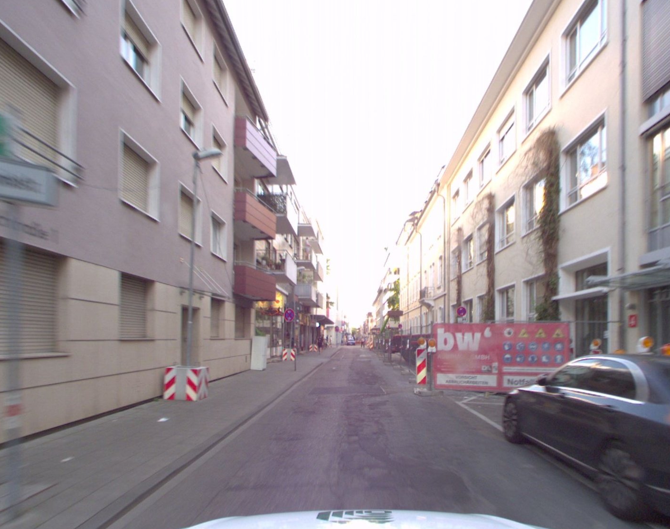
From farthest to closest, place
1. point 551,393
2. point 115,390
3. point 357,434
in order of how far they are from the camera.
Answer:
point 115,390
point 357,434
point 551,393

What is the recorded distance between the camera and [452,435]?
693 cm

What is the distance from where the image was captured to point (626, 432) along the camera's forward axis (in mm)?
3642

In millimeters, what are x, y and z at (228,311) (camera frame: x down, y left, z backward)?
(1740, 3858, -16788)

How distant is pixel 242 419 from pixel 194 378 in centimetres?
262

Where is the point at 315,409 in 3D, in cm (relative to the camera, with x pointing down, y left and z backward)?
(321, 45, -995)

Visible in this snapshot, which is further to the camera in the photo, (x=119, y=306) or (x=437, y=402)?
(x=437, y=402)

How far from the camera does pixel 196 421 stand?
8.38 meters

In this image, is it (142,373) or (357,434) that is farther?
(142,373)

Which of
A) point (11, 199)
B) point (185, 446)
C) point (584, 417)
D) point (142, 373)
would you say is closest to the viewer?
point (11, 199)

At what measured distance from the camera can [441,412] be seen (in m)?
9.26

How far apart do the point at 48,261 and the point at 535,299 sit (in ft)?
54.2

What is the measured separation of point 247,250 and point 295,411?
12422 mm

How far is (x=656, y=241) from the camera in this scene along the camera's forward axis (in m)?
10.9

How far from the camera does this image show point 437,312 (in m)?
38.3

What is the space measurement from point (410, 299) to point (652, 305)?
47646 millimetres

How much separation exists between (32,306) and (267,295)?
12.7m

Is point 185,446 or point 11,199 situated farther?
point 185,446

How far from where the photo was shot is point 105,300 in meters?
8.68

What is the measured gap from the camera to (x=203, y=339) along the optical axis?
14045 mm

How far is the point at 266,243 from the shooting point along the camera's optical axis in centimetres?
2531

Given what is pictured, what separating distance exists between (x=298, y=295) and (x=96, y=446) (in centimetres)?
2944

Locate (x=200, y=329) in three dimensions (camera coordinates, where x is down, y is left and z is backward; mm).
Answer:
(1985, 4054, -13842)
